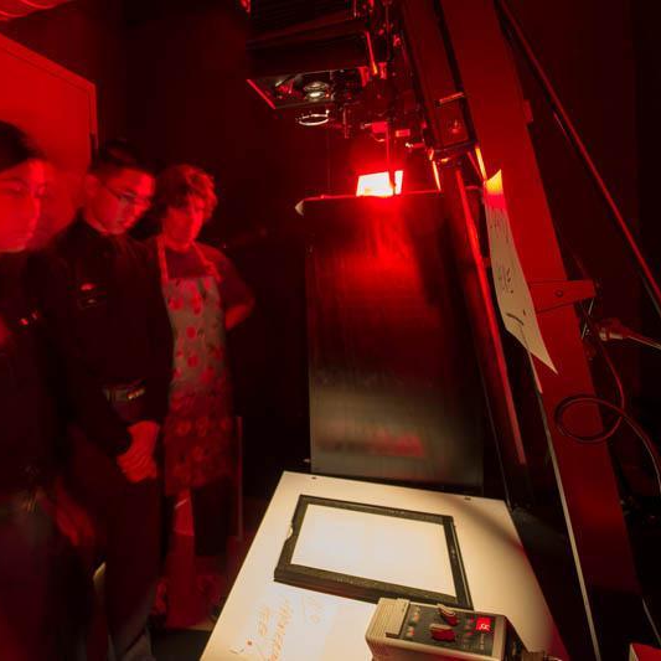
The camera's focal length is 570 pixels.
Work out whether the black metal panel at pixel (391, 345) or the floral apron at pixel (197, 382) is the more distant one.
floral apron

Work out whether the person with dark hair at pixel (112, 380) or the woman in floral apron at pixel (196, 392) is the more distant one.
woman in floral apron

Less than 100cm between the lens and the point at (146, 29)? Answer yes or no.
no

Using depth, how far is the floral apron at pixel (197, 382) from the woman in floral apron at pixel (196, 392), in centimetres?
3.5

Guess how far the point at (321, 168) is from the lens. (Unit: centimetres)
231.5

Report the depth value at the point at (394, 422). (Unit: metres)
1.480

